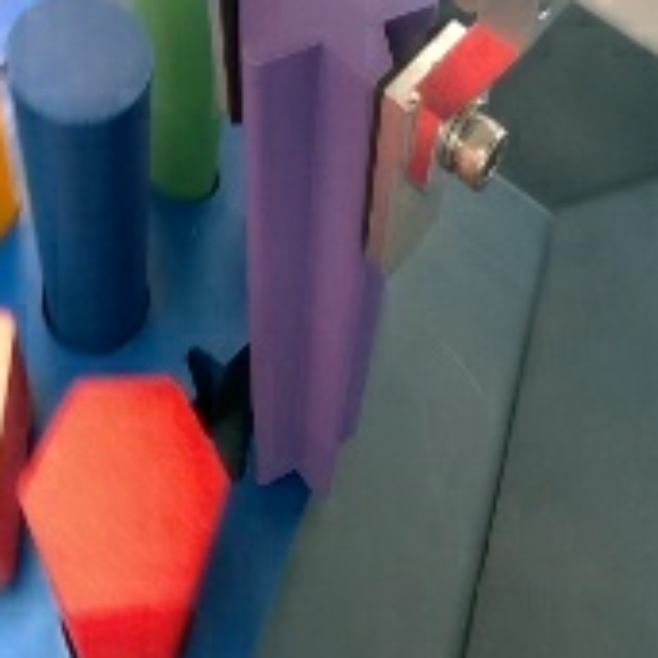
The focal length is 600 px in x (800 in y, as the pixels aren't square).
The point at x=606, y=313 is at a depth of 33.9 centimeters.
The depth of the point at x=463, y=586 is 29.8 centimeters.
From the lens, the point at x=302, y=125 is about 12.3 centimeters away.
Of the point at x=490, y=367 and the point at x=255, y=140, the lower depth value goes to the point at x=255, y=140.
The camera's distance to the point at x=444, y=448 is greater than its distance to the point at x=101, y=559 by 20.7 centimeters.
